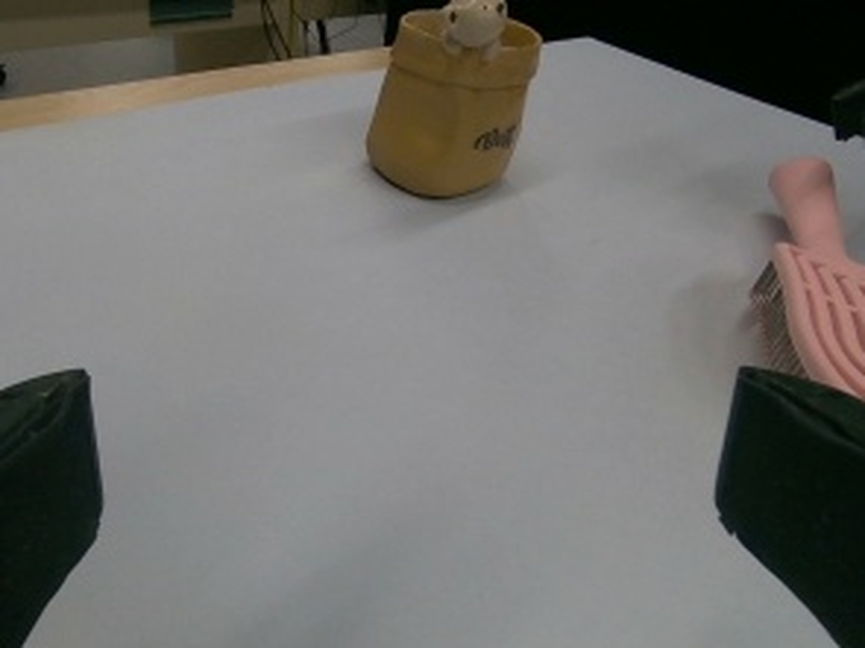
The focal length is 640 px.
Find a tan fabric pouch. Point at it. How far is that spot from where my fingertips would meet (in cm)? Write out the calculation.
Where the fingertips would meet: pixel (394, 394), depth: about 11.4 cm
Tan fabric pouch: pixel (453, 101), depth: about 30.9 cm
Forward = object depth - fingertip depth = 30.9 - 11.4 = 19.5 cm
Right of the fingertips: about 4.5 cm
Down from the fingertips: about -13.0 cm
Distance = sqrt(forward^2 + right^2 + down^2) = sqrt(19.5^2 + 4.5^2 + (-13.0)^2) = 23.9 cm
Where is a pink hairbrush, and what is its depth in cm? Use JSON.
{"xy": [863, 312], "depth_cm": 24.3}
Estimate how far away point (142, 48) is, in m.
2.217
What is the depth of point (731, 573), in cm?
18.7
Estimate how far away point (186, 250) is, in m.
0.281
